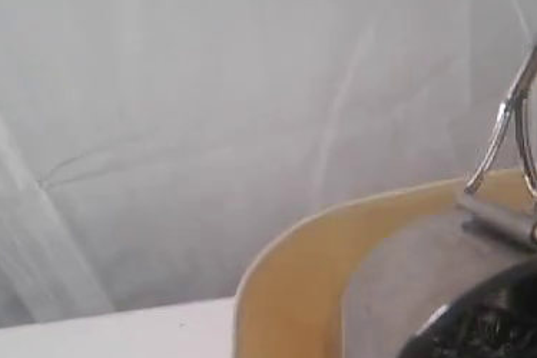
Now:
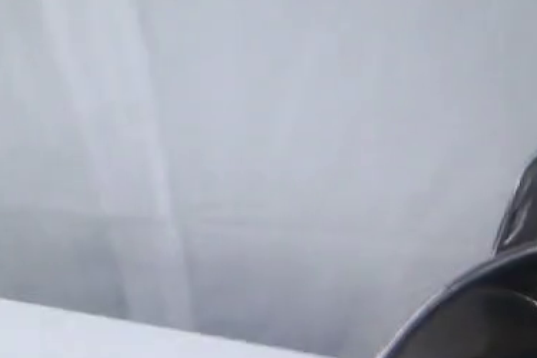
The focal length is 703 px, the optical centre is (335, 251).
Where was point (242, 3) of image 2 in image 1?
out of view
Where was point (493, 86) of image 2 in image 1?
out of view
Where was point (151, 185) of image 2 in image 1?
out of view
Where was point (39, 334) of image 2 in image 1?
out of view
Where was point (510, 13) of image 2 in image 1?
out of view
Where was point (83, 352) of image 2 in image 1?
out of view
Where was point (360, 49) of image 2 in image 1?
out of view
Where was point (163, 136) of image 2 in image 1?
out of view
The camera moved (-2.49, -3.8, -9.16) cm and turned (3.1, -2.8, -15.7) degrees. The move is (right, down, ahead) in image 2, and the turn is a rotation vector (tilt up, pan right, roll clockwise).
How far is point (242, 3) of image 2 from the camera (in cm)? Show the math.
In image 1: out of view, so can't triangulate
Estimated depth ≈ 43.5 cm
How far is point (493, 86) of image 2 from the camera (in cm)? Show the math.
In image 1: out of view, so can't triangulate
Estimated depth ≈ 43.4 cm
